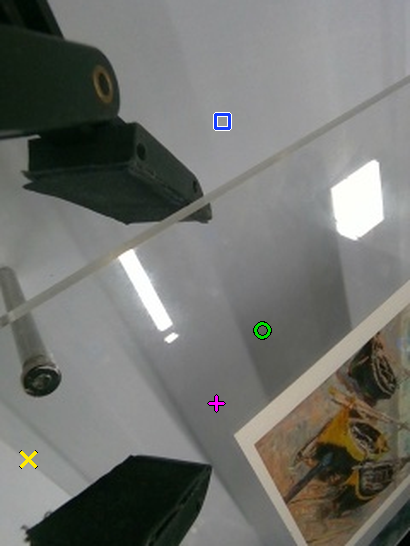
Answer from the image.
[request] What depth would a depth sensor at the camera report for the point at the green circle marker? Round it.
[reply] The estimated depth of the point at the green circle marker from the camera is 20 cm.
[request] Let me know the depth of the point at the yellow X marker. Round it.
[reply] In camera coordinates, the point at the yellow X marker has a depth of 15 cm.
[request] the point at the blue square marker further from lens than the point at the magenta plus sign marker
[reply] no
